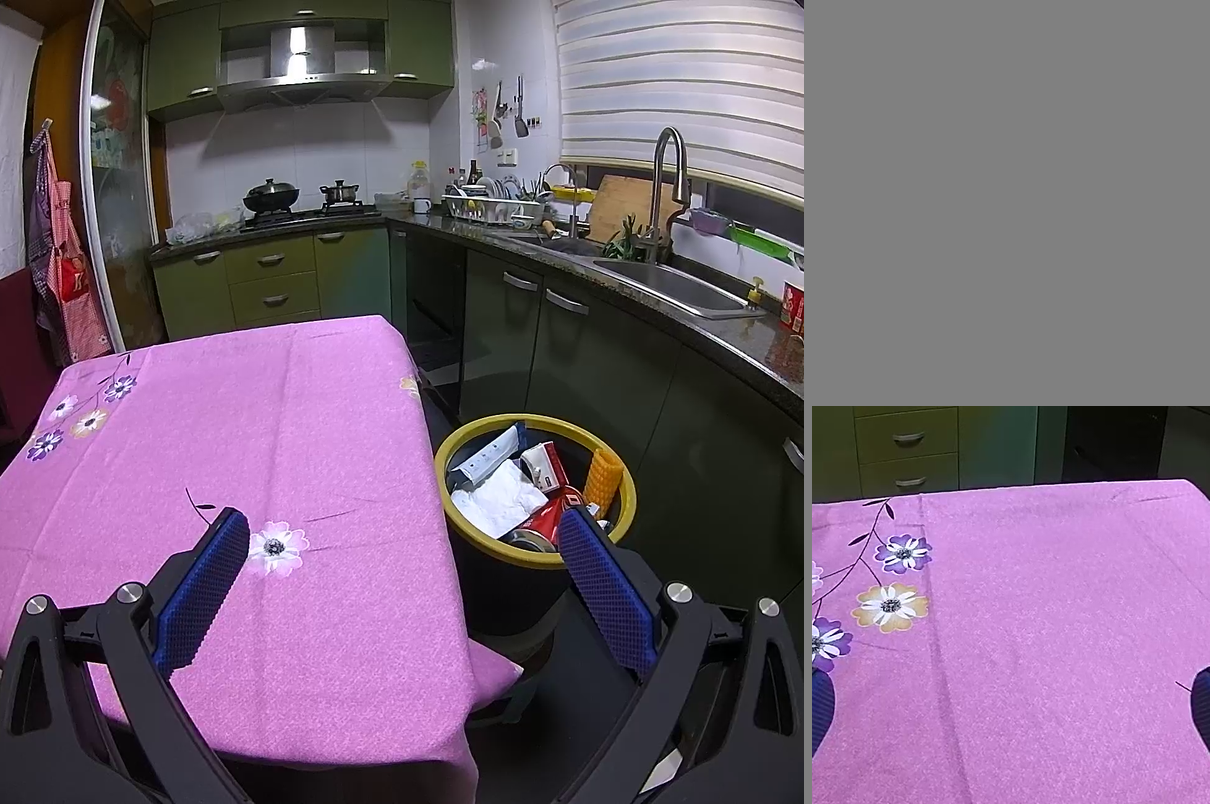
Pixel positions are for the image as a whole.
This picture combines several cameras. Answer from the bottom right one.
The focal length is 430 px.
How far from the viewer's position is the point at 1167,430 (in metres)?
1.17

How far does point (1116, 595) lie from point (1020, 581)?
9.7 centimetres

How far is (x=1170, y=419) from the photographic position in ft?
3.76

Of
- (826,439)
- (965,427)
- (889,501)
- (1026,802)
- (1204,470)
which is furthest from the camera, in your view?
(965,427)

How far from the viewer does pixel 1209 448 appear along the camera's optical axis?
41.02 inches

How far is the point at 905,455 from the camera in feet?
6.00

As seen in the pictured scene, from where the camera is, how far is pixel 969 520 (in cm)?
51.4

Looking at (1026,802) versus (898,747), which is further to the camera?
(898,747)

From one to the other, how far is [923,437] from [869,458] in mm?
264

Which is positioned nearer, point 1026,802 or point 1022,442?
point 1026,802

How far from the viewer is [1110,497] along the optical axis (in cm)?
56.8

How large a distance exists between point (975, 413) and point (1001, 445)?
0.21m

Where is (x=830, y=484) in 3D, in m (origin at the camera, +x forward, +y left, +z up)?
(1.783, 0.818, 0.526)

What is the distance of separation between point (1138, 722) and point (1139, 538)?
0.27 meters

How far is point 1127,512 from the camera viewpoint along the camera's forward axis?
54.7cm

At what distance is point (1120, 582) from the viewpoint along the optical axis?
0.44m

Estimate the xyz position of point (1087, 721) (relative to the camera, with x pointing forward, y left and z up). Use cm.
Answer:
(30.6, -5.5, -8.5)

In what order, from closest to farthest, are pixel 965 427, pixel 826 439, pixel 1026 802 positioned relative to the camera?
pixel 1026 802 < pixel 826 439 < pixel 965 427

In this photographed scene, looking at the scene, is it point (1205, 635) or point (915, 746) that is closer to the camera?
point (915, 746)

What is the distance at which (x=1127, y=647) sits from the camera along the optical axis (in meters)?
0.37

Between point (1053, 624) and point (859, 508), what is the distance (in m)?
0.29

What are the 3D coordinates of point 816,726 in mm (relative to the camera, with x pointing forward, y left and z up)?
(105, 52, -34)

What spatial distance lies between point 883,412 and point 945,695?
5.535 ft
